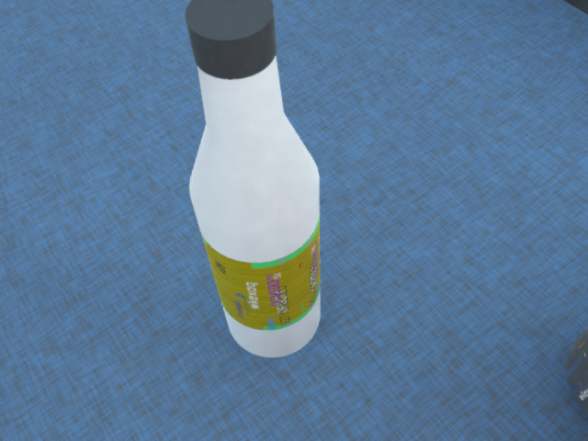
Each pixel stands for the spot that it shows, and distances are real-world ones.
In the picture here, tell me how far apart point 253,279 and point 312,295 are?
0.055 m

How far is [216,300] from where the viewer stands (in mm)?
407

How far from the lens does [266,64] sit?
21.7cm

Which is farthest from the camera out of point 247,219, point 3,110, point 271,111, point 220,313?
point 3,110

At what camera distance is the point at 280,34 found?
555 millimetres

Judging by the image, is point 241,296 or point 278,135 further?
point 241,296

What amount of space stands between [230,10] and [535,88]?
0.369m

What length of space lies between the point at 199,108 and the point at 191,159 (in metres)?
0.054

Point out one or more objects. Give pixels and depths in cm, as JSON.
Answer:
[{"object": "bottle", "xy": [254, 182], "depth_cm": 25.4}]

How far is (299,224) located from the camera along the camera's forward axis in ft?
0.910

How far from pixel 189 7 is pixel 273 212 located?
0.091 metres

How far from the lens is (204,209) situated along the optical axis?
272mm

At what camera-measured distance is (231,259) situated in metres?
0.291

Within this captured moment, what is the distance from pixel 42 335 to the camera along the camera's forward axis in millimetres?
397

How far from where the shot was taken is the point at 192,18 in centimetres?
20.8

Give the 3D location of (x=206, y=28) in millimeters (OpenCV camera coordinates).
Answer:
(-29, -64, 205)

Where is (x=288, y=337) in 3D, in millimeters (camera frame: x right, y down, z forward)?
(-3, 69, 363)

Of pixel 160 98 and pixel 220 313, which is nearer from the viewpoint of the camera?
pixel 220 313
